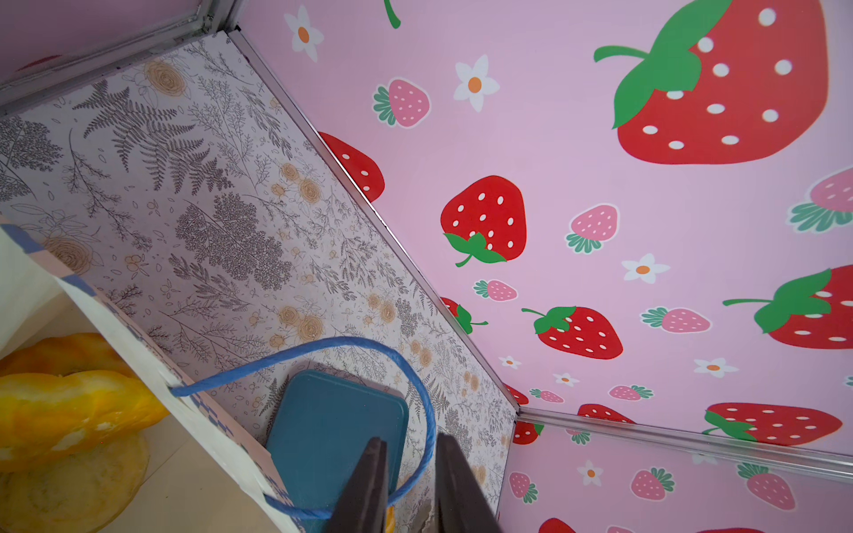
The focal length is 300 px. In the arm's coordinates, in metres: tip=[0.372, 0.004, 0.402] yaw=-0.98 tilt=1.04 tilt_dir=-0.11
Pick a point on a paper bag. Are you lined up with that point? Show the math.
Paper bag: pixel (153, 364)
Where the gripper would land if lowered vertically: (175, 383)
Gap right in the picture ≈ -0.054 m
Gap up in the picture ≈ 0.023 m
Picture right, in the arm's axes = (cos(yaw), sin(yaw)) = (cos(-0.98), sin(-0.98)) = (0.557, -0.830)
Picture up, in the arm's axes = (-sin(yaw), cos(yaw)) = (0.830, 0.557)
Move = gap right · picture right + gap up · picture up = -0.054 · (0.557, -0.830) + 0.023 · (0.830, 0.557) = (-0.011, 0.058) m
Goal = tip + move = (0.372, 0.004) + (-0.011, 0.058) = (0.361, 0.062) m
Distance to move = √((-0.011)² + 0.058²) = 0.059 m
Lined up (within 0.02 m)? 0.059 ≥ 0.02, so no
